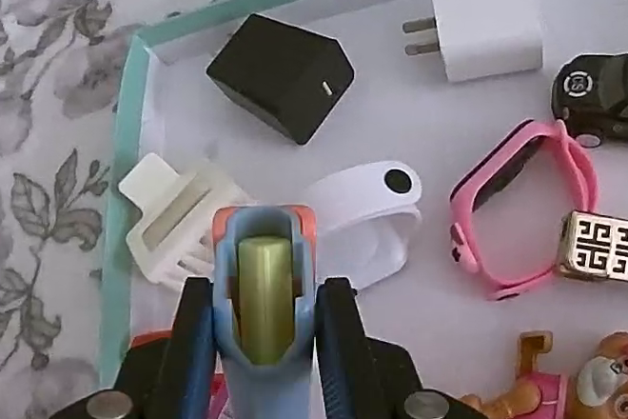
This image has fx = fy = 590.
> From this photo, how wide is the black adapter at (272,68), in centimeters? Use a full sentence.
The black adapter at (272,68) measures 5.7 cm across.
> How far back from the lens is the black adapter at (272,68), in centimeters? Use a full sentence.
As far as I can tell, the black adapter at (272,68) is 24.8 cm from the camera.
